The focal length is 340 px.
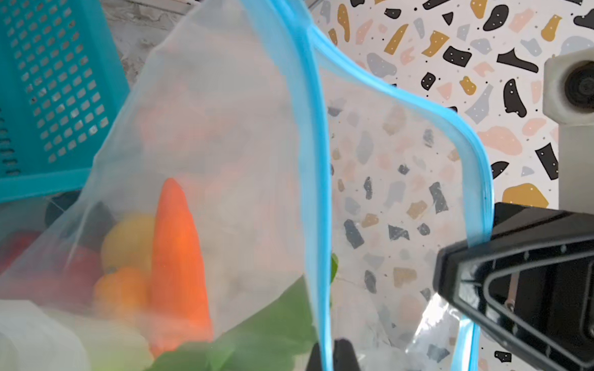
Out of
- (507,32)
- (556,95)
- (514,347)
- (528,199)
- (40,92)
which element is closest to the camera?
(514,347)

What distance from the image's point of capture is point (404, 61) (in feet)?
1.98

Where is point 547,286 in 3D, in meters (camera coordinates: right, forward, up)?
(0.109, 0.141, -0.041)

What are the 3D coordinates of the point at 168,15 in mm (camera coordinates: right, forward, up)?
(-182, 502, 229)

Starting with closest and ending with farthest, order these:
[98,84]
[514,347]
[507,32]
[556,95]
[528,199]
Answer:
[514,347] → [556,95] → [98,84] → [507,32] → [528,199]

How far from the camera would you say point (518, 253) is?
123 mm

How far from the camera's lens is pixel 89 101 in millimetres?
296

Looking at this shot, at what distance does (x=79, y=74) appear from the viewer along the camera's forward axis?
29.8 centimetres

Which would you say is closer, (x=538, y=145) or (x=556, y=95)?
(x=556, y=95)

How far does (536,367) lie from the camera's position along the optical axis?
129mm

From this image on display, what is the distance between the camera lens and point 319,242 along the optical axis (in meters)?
0.07

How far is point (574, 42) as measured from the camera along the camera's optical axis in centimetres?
46.6

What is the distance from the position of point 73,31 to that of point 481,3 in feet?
1.82

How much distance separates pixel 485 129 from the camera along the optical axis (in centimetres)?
55.5

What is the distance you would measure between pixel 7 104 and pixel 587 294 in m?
0.43

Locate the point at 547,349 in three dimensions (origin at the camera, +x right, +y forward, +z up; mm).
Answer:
(94, 122, -57)

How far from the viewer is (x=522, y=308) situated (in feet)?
0.47

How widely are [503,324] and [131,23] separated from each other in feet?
1.64

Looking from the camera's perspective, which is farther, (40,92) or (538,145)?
(538,145)

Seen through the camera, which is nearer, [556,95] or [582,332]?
[582,332]

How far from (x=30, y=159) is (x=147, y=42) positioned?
0.21m

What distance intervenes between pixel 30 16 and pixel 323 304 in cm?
37.8

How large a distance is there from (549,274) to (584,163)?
0.06 m
